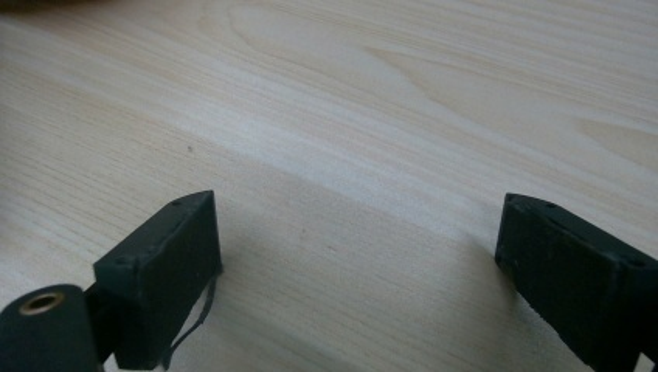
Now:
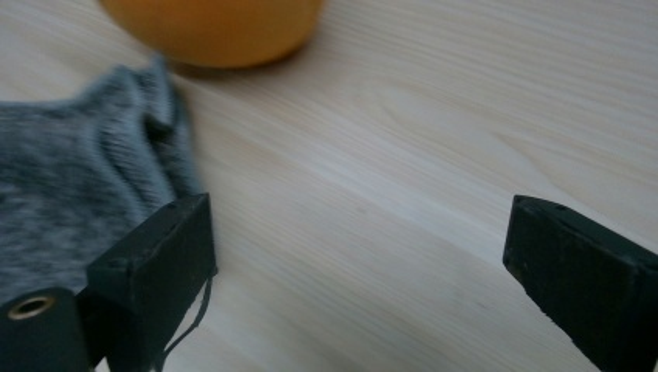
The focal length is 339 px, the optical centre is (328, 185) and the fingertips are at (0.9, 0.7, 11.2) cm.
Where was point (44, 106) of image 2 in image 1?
out of view
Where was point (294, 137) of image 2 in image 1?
[116, 71]
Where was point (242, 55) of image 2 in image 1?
out of view
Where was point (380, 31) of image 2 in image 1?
out of view
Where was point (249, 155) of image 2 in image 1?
[52, 98]
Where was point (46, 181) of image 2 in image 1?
out of view
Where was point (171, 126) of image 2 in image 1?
out of view
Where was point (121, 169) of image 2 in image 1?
out of view
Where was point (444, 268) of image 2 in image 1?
[287, 207]
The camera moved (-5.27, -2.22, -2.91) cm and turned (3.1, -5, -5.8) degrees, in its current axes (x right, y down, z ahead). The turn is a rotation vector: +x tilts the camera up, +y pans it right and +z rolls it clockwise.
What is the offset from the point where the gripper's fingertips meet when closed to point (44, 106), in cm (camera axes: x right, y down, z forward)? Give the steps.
In image 1: out of view, so can't triangulate
Depth ≈ 17.3 cm
Right of the camera ≈ -14.7 cm
Down from the camera ≈ -4.1 cm
Offset = (right, down, depth) - fingertips = (-14.7, -4.1, 17.3) - (0.9, 0.7, 11.2) = (-15.6, -4.8, 6.1) cm
Is that point where the fingertips would close? no
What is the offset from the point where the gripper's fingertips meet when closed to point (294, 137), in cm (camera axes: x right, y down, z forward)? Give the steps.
In image 1: (116, 71)
Lens distortion: small
With the camera's turn undone = (116, 71) rotated by (-3.1, 5, 5.8) degrees = (169, 78)
Parallax in x = 169 - 294 = -125 px
Pixels from centre = 169 - 328 = -159 px
Depth = (focal length · move right - pixels from centre · move ahead) / parallax = (339 · (-5.27) - (-159) · (-2.91)) / (-125) = (-1786.53 - 462.69) / (-125) = -2249.22 / (-125) = 18.0 cm
Right of the camera = (x - centre x) · depth / focal length = (294 - 328) · 18.0 / 339 = -1.8 cm
Down from the camera = (y - centre y) · depth / focal length = (137 - 185) · 18.0 / 339 = -2.5 cm
Offset = (right, down, depth) - fingertips = (-1.8, -2.5, 18.0) - (0.9, 0.7, 11.2) = (-2.7, -3.2, 6.8) cm
Is that point where the fingertips would close? no
